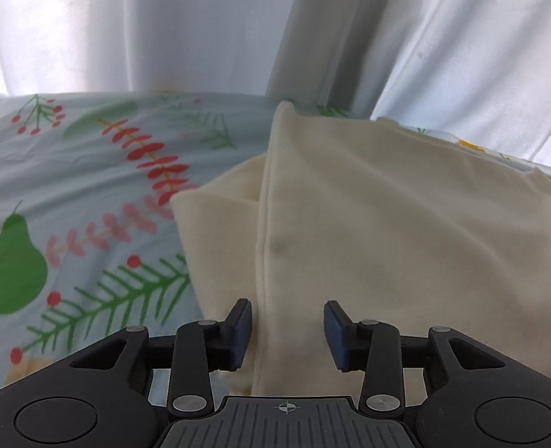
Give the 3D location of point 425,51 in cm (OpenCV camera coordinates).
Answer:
(18.1, -21.1, 33.0)

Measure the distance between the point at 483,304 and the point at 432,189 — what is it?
0.381 ft

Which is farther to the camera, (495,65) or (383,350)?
(495,65)

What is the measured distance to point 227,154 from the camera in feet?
0.91

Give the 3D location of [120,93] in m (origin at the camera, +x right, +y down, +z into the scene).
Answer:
(-0.176, -0.148, 0.320)

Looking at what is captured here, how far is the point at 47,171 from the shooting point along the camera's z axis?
23.3cm

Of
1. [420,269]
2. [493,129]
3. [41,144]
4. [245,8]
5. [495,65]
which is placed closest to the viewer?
[420,269]

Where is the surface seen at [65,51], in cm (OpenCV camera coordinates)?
(-26.6, -21.7, 30.8)

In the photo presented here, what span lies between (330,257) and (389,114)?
0.30 metres

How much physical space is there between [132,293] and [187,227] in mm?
54

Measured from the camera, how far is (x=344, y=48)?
0.33 meters

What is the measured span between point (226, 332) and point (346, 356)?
0.04 meters

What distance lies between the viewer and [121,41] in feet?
0.99

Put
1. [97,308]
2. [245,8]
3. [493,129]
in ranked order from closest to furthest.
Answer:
1. [97,308]
2. [245,8]
3. [493,129]

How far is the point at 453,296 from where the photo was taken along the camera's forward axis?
0.19 meters

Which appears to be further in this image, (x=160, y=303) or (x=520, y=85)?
(x=520, y=85)

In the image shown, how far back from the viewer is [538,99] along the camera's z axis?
1.185 feet

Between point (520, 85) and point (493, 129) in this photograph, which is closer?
point (520, 85)

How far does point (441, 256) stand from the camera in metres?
0.21

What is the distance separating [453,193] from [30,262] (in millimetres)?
353

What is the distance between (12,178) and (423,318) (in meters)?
0.34

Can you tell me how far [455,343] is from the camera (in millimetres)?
81

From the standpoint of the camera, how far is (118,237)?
0.687 ft
